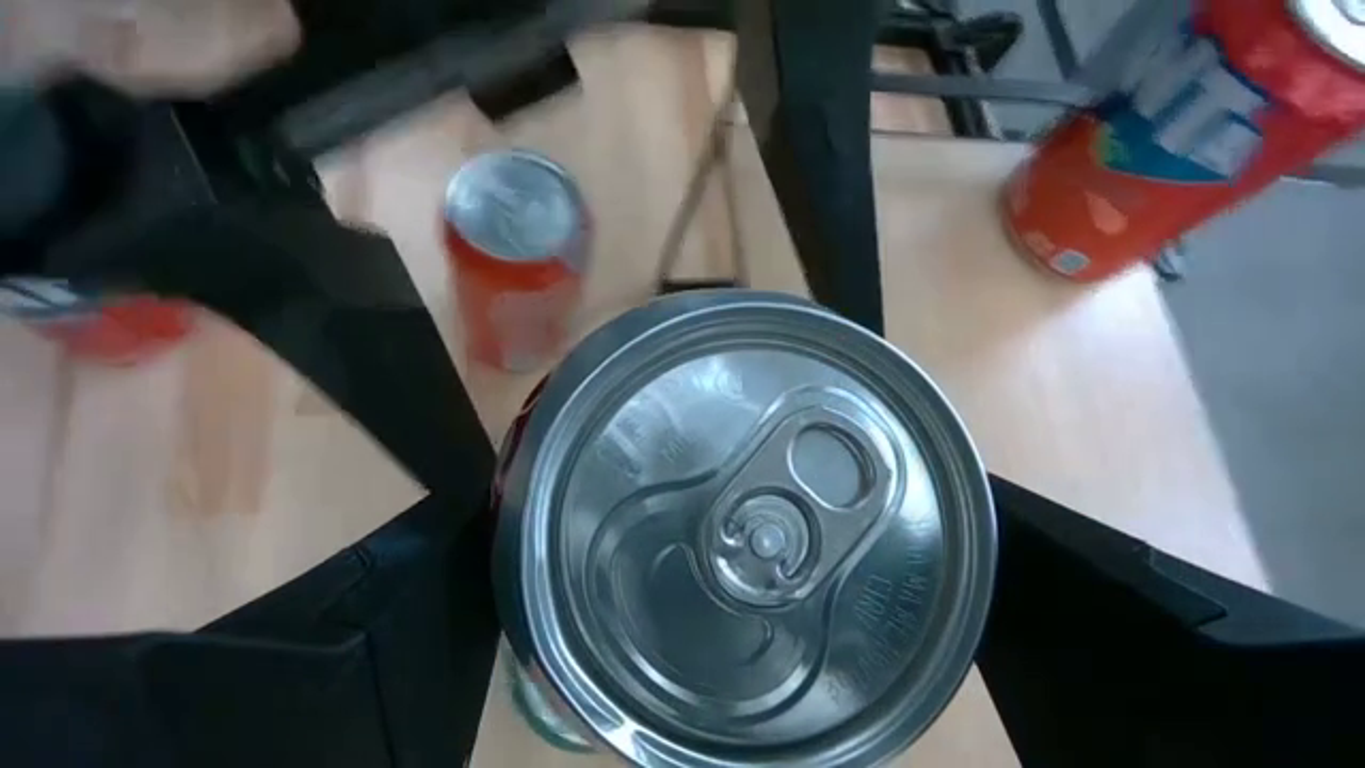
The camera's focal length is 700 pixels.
Estimate the orange can near (515, 214)'s real width, not how big it looks in the image. Give it in meters. Answer: around 0.057 m
distance from camera to the orange can near (515, 214)? Give it in meters. Answer: around 0.285 m
need distance the orange can near (515, 214) to the silver can near (747, 557)
Give it in meters. Answer: around 0.239 m
